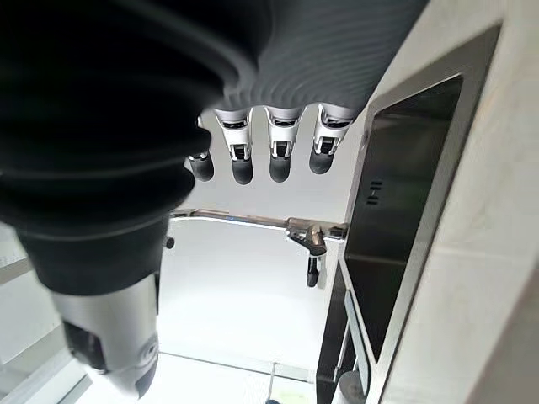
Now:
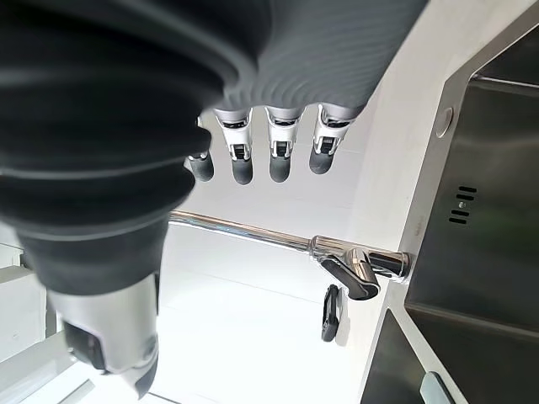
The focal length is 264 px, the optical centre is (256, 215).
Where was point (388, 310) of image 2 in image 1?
[338, 260]
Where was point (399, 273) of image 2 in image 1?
[342, 237]
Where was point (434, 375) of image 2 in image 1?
[348, 291]
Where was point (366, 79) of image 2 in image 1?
on the gripper
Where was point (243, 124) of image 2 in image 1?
on the gripper
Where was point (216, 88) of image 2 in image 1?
on the gripper
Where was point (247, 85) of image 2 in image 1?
on the gripper
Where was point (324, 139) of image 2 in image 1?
on the gripper
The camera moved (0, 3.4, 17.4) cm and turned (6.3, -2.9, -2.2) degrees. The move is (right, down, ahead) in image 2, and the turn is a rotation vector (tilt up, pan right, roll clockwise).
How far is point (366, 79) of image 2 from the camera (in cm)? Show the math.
Same point in image 1: it moves with the camera, so can't triangulate
Depth ≈ 8.3 cm
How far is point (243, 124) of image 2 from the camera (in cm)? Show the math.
Same point in image 1: it moves with the camera, so can't triangulate
Depth ≈ 13.5 cm
